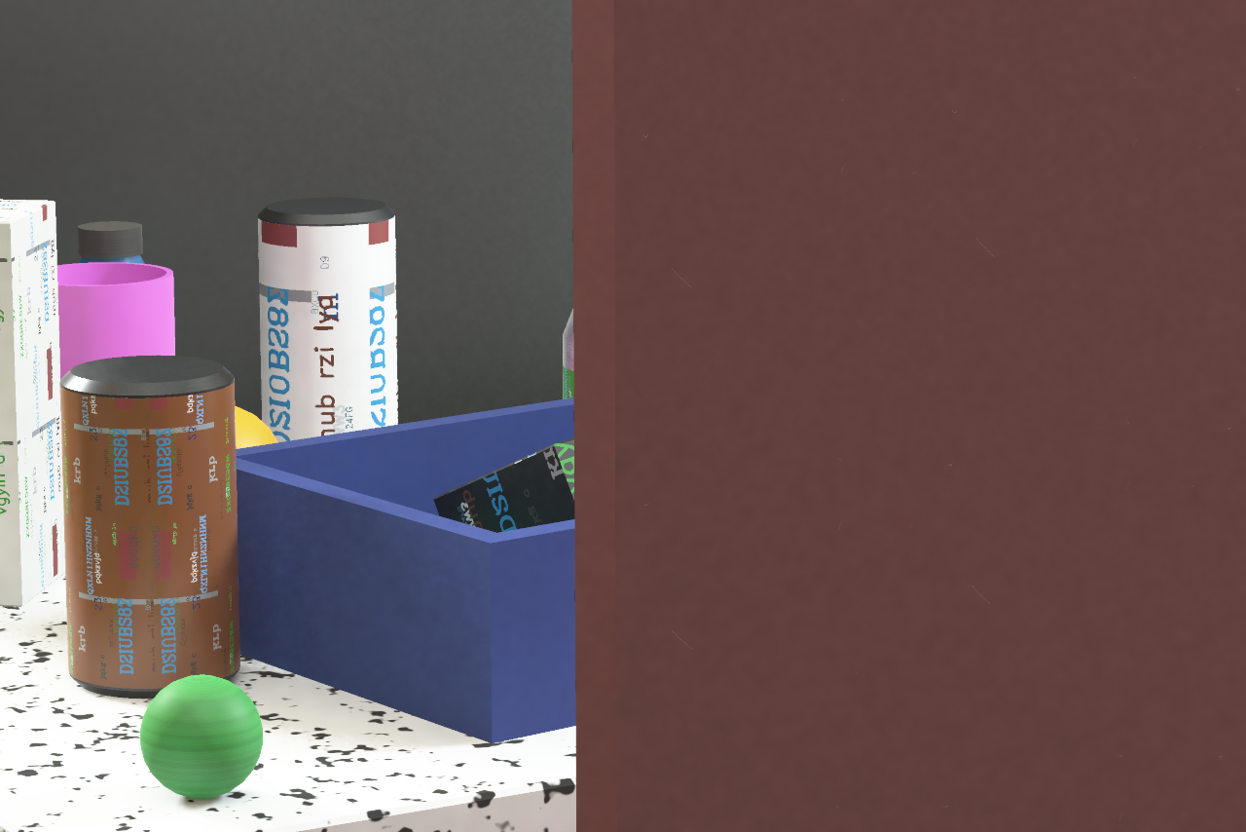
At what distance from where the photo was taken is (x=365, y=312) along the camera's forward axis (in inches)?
78.32

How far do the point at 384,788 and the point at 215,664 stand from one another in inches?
5.86

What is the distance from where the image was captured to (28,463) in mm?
1727

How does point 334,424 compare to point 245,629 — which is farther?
point 334,424

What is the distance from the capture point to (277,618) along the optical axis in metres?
1.622

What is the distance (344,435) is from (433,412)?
49.1 cm

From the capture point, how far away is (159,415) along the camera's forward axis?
155.6 cm

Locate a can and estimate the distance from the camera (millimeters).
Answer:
(150, 522), 1564 millimeters

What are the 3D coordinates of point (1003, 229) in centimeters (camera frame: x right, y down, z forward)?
(9.7, -4.8, 106.4)

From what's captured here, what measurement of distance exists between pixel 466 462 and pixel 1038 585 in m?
0.663

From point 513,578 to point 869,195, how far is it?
49.5cm

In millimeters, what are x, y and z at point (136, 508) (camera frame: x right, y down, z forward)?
(-183, 35, 1562)

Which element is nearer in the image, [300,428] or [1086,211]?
[1086,211]

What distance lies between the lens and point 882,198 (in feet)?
3.423

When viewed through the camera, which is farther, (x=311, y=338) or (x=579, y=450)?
(x=311, y=338)

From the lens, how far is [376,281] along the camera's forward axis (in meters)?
1.991

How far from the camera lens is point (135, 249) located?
194.5 centimetres

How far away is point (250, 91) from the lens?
82.72 inches
